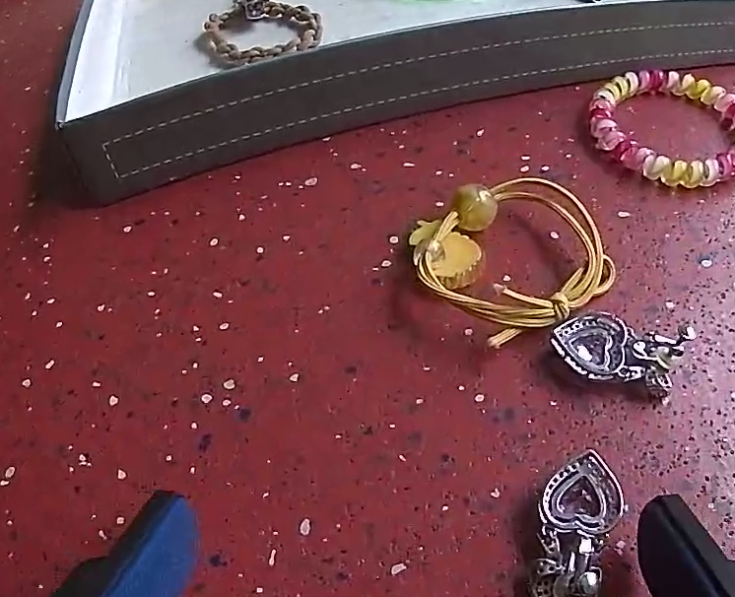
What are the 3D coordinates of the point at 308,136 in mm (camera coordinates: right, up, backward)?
(-21, 56, -205)

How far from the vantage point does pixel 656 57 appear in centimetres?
21.5

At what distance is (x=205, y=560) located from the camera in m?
0.123

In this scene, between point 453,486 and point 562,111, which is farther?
point 562,111

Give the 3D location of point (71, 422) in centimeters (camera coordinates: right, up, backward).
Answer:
(-8.1, -3.2, -14.9)

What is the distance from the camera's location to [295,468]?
135 mm

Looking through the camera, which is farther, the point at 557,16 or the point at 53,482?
the point at 557,16

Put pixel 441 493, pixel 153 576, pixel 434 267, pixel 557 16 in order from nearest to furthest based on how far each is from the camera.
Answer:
pixel 153 576, pixel 441 493, pixel 434 267, pixel 557 16

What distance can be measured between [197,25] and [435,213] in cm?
18.3

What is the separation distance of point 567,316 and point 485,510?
5.4cm

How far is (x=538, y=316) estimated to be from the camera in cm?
14.5

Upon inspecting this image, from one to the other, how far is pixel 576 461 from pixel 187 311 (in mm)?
110

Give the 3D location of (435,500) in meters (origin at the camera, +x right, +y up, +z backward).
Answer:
(0.015, -0.044, -0.127)

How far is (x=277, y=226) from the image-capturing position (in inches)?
7.24

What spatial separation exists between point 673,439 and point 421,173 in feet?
0.366

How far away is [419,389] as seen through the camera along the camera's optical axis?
14.4cm

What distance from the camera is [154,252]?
0.599 feet

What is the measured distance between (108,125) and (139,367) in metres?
0.079

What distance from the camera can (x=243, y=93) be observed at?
0.183 metres

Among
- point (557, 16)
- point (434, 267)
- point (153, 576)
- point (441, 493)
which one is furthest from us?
point (557, 16)

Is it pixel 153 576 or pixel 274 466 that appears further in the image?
pixel 274 466

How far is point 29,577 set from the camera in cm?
12.3

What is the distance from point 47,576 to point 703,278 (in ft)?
0.635
